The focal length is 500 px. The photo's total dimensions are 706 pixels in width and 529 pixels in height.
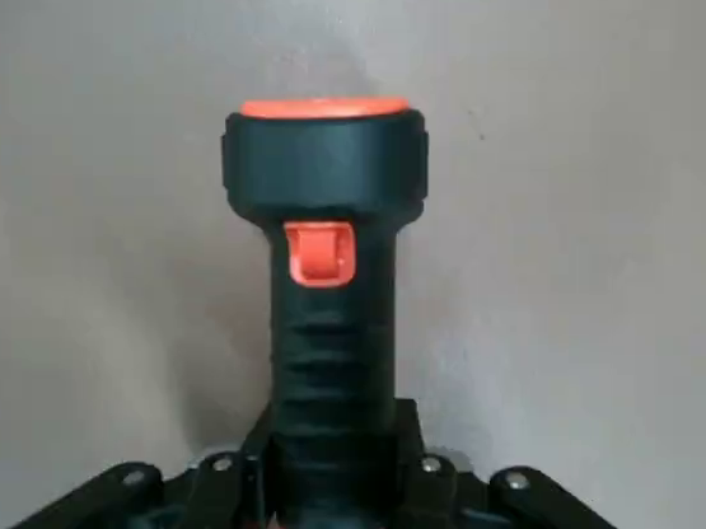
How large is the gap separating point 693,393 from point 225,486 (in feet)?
0.635

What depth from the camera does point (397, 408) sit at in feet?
0.469

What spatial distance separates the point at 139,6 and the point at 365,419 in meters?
0.151

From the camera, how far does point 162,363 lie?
0.190 m

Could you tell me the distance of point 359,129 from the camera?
0.341ft

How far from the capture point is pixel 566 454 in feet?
0.662

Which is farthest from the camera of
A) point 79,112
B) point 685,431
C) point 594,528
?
point 685,431

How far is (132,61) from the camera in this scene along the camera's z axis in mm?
169

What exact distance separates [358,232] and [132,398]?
131 millimetres

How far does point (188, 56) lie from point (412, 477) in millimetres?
150

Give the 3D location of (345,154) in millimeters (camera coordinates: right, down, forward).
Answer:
(-2, -23, 104)

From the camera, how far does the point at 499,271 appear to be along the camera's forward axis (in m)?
0.186

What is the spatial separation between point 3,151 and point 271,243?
0.396 ft

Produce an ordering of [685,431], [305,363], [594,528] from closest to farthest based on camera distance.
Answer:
[594,528] → [305,363] → [685,431]

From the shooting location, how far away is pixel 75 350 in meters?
0.188

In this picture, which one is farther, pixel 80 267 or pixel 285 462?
pixel 80 267

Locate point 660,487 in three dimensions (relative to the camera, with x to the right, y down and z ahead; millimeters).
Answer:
(132, 96, 206)

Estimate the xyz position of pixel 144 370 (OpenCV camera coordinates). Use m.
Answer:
(-0.079, 0.041, 0.190)

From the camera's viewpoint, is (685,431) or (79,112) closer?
(79,112)

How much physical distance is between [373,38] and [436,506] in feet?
0.479

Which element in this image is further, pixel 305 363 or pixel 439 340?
pixel 439 340

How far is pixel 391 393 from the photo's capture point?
5.02 inches

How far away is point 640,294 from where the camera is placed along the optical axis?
0.189 m
